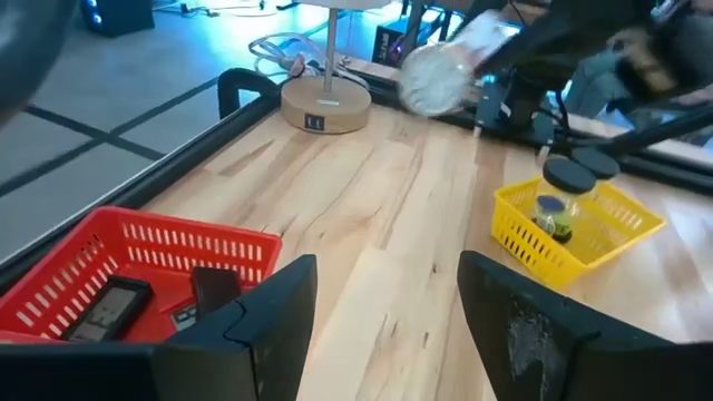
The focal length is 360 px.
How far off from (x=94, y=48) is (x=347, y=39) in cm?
208.1

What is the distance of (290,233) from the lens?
370 millimetres

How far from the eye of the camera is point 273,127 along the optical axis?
526 mm

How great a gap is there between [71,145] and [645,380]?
7.608 ft

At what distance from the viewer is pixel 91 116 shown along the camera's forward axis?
2.03m

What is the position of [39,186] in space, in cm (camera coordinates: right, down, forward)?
(-138.9, -7.6, 155.3)

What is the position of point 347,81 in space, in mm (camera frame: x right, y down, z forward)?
(-19, -201, 594)

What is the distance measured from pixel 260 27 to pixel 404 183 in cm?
376.1

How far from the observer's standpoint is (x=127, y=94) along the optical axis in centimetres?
227.0

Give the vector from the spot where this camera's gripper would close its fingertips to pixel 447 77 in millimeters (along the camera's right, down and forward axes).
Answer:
(40, -91, 95)

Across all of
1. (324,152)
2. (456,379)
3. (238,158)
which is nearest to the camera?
(456,379)

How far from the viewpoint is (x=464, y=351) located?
293mm

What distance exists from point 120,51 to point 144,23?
1.846ft

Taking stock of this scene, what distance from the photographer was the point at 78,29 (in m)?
2.98

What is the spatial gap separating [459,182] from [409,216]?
10.7cm

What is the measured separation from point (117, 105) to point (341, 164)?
228.1 centimetres

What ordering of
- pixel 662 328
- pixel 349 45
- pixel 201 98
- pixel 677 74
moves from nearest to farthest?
1. pixel 677 74
2. pixel 662 328
3. pixel 201 98
4. pixel 349 45

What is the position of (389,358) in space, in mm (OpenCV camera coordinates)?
(24, 120, 281)

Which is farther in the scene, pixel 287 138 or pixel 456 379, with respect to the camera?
pixel 287 138

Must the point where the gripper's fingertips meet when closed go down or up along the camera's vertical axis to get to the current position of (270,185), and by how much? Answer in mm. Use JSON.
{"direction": "up", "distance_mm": 41}

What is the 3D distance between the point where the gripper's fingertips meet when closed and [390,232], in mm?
281

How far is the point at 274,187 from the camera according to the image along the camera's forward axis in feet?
1.38

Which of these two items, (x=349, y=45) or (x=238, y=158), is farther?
(x=349, y=45)

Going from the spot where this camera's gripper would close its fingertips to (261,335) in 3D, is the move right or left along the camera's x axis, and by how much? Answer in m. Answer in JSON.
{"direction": "left", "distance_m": 0.027}

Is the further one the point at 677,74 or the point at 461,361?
the point at 461,361

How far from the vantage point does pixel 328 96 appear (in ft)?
1.80

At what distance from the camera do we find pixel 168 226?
286mm
